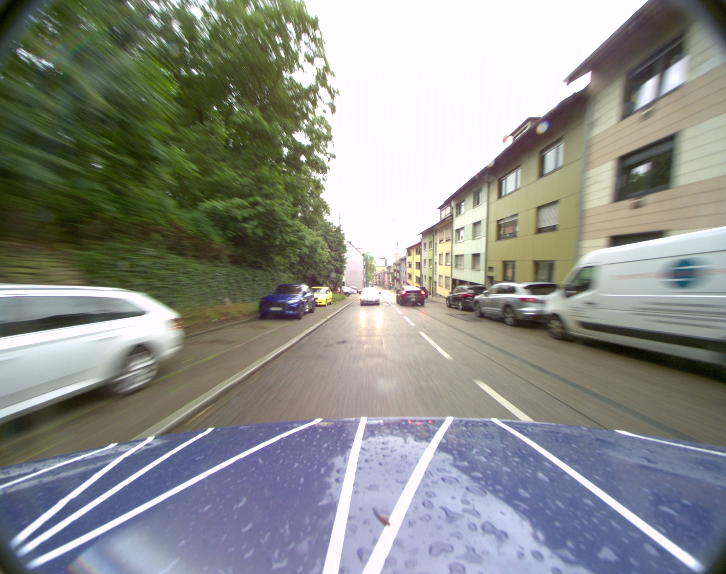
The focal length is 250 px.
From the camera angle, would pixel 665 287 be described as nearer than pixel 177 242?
Yes

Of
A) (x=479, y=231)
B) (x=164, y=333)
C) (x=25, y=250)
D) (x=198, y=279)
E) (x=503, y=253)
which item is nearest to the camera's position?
(x=164, y=333)

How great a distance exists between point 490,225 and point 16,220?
70.2 ft

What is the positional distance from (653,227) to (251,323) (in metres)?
14.4

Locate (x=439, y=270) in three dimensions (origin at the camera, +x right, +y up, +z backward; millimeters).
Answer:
(9875, 2584, -33393)

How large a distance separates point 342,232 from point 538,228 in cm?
2040

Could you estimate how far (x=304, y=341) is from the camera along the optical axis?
26.8 ft

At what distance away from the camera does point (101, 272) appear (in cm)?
636

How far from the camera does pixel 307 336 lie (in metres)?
8.70

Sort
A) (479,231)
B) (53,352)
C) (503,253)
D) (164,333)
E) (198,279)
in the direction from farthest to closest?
(479,231) > (503,253) > (198,279) > (164,333) > (53,352)

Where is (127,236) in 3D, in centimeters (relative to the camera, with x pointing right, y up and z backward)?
(-704, 159, -759)

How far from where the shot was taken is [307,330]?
9695 mm

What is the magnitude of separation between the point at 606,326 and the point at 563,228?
7755 mm

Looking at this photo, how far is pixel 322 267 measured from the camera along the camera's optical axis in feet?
82.1

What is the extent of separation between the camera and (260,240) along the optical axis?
13.4 meters

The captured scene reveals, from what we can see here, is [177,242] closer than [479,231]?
Yes

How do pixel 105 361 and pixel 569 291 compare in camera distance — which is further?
pixel 569 291

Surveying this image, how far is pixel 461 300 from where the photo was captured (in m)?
16.3

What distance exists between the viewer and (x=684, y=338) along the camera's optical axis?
4211mm

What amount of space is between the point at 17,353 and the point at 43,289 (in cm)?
443

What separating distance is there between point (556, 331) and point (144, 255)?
39.7 feet

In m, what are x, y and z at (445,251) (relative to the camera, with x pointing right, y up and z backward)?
(9.71, 4.54, -30.64)

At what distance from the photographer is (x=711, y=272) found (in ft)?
12.8
